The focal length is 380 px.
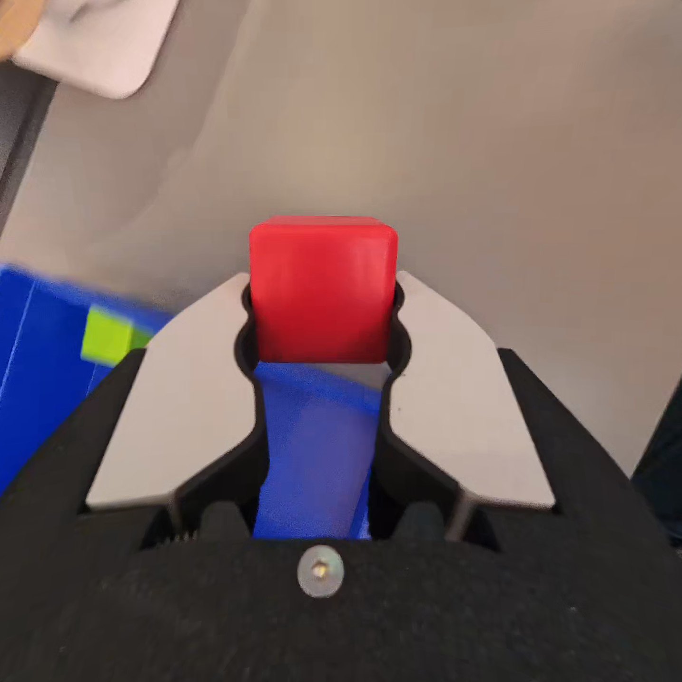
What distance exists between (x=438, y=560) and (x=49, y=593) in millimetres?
51

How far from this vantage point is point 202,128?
31.6 cm

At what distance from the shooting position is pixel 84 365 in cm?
33.4

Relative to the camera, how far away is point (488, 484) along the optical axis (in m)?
0.07

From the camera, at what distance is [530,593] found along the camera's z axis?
0.05 metres

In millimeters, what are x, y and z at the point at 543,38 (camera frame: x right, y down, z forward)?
(149, -226, 268)

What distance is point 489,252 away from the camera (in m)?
0.29

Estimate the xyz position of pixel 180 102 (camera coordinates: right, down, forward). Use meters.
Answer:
(-0.144, -0.216, 0.317)

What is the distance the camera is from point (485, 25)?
0.27m

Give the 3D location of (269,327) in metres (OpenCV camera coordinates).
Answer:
(-0.021, -0.005, 0.111)

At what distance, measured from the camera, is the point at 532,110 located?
10.77 inches

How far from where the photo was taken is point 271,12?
298mm

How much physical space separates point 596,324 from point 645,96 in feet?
0.54

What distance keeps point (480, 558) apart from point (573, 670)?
1.3 centimetres

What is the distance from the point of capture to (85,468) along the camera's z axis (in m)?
0.07

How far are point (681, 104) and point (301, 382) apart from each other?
0.32 metres
